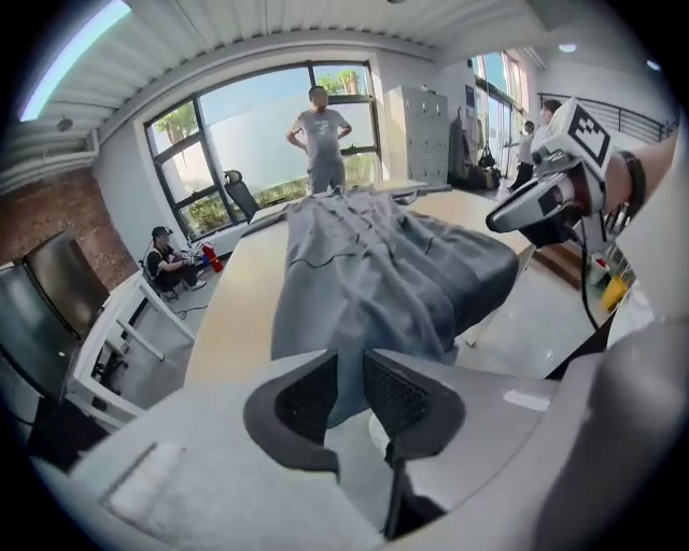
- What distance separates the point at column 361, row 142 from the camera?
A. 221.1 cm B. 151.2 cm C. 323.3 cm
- A
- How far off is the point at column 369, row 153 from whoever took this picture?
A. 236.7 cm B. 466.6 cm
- A
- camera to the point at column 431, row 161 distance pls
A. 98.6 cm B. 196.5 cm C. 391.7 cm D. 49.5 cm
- B
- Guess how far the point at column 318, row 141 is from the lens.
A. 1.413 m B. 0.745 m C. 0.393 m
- A
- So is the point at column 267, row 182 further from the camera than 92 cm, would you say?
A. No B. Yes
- B
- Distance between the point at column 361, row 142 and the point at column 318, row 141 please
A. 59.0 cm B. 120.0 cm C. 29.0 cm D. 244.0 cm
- B
